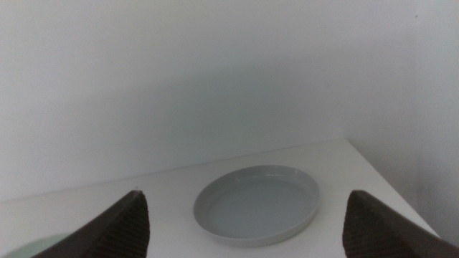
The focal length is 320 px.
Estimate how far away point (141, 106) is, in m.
0.630
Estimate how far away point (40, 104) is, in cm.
62.5
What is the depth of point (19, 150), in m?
0.654
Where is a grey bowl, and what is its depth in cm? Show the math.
Position in the image: (257, 204)
Endpoints: (193, 212), (320, 200)
Size in pixels = √((320 − 193)² + (212 − 200)²) = 128 px
True size ≈ 18.1 cm
Distance from the camera = focal length × true size / size in pixels = 320 × 18.1 / 128 = 45.2 cm
